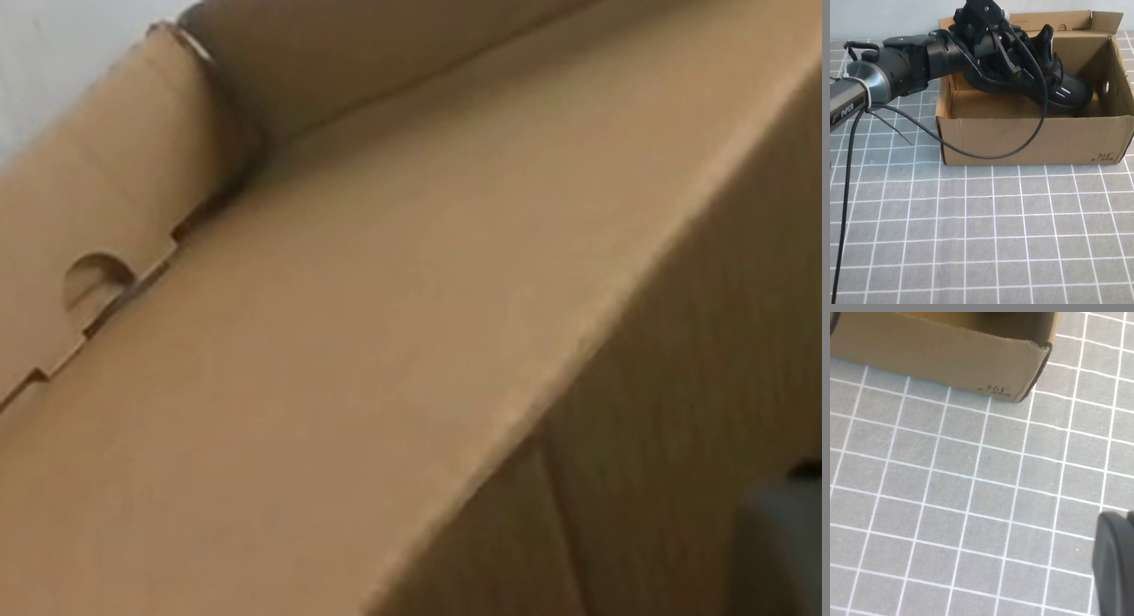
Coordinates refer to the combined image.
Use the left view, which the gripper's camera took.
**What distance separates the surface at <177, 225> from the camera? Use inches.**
15.3

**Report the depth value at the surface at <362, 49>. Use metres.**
0.382

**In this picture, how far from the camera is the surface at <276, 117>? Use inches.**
15.9

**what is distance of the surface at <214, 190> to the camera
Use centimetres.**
39.4

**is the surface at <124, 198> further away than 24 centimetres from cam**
yes

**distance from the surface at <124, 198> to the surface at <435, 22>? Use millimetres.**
76

